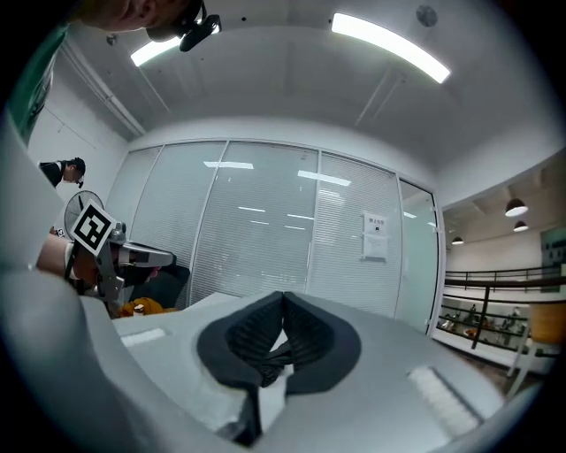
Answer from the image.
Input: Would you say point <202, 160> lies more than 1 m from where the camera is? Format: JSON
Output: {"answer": true}
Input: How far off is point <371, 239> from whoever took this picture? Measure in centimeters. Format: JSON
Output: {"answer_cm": 127.2}
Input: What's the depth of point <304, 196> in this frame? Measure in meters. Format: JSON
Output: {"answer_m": 1.321}
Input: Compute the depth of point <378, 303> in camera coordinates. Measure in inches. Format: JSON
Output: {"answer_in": 44.6}
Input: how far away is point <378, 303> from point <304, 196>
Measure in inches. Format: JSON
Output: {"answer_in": 55.1}
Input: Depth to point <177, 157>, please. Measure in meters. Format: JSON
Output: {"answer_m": 1.375}
